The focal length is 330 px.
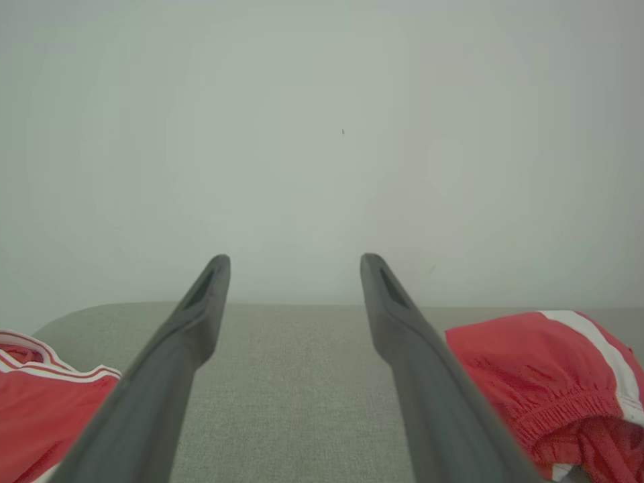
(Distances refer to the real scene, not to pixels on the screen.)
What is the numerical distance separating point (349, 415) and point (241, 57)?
0.526 meters

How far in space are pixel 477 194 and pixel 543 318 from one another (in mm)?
330

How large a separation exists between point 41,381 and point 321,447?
248 mm

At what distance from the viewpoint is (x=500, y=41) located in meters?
0.540

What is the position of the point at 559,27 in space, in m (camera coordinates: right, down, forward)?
(0.370, -0.335, 0.541)

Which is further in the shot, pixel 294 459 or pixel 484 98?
pixel 484 98

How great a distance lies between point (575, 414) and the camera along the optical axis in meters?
0.229

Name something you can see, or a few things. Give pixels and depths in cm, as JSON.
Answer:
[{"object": "red garment", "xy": [553, 376], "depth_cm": 24.8}]

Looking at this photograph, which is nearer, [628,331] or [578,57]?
[628,331]

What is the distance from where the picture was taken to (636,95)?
1.893 ft

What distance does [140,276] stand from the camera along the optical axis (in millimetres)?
601

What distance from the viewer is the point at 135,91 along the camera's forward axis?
518 mm

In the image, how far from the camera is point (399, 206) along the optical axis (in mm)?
598

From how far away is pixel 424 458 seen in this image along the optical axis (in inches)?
2.49

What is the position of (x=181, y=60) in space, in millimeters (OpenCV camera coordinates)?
(-223, -290, 513)

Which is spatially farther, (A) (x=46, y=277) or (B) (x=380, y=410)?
(A) (x=46, y=277)

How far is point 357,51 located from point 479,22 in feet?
0.627

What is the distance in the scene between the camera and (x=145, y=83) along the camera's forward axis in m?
0.517
